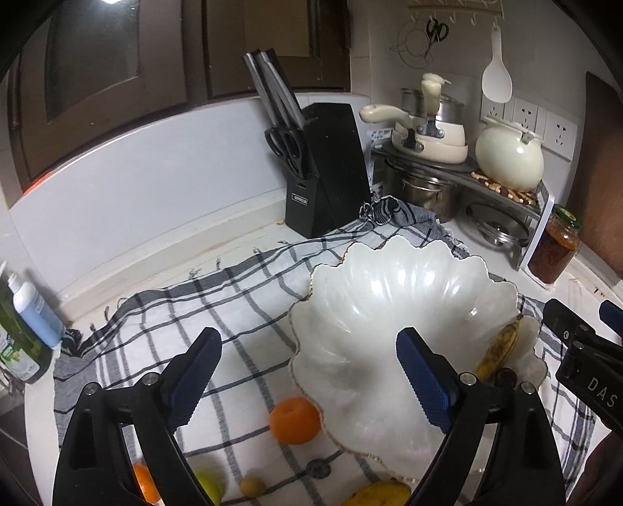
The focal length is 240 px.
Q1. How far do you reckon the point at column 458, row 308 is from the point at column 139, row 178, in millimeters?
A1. ~507 mm.

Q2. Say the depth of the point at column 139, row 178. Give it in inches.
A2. ~11 in.

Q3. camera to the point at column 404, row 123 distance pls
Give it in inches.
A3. ~14 in.

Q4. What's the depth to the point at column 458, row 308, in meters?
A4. ~0.27 m.

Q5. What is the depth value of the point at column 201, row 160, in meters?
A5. ~0.34 m.

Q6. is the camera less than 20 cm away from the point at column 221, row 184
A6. Nope.

